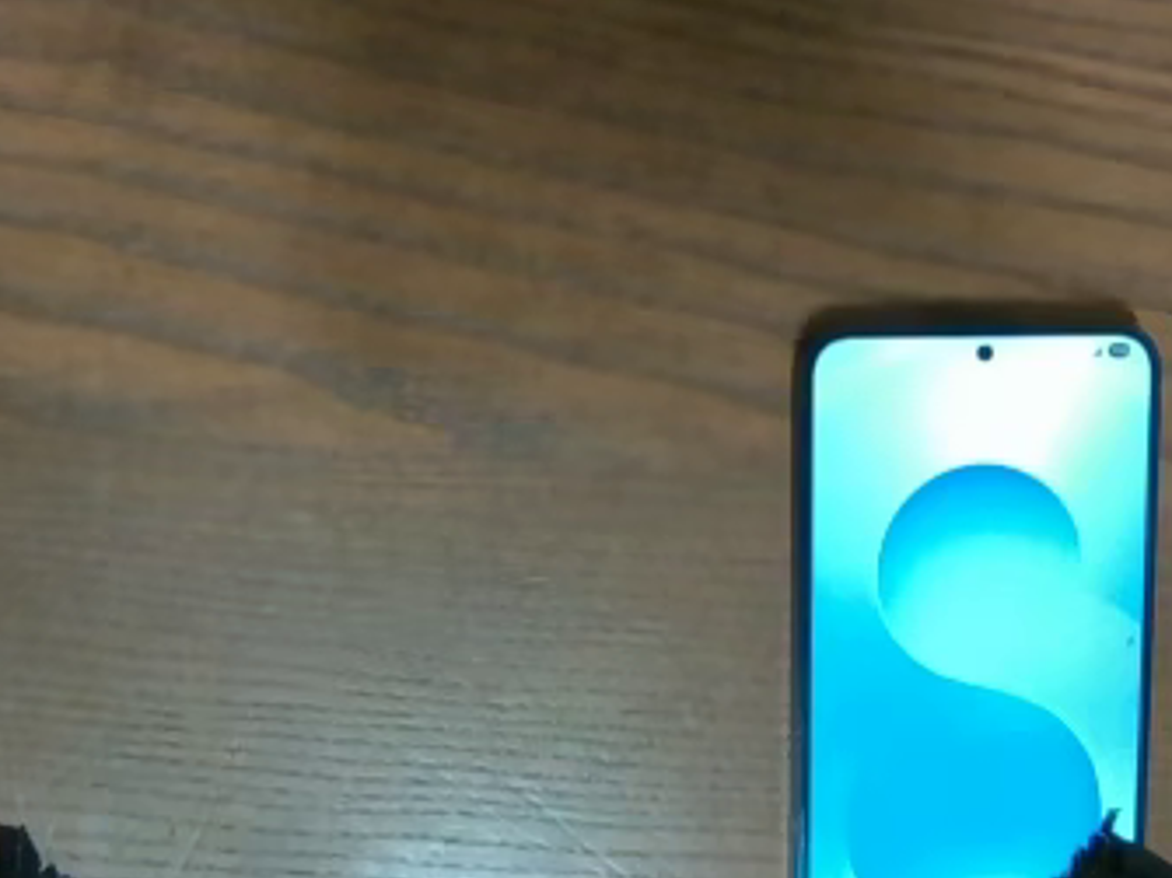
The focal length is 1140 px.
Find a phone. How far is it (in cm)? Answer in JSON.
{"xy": [981, 418], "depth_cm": 22.9}
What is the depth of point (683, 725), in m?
0.237
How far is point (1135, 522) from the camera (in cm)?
23.4
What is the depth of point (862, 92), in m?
0.229
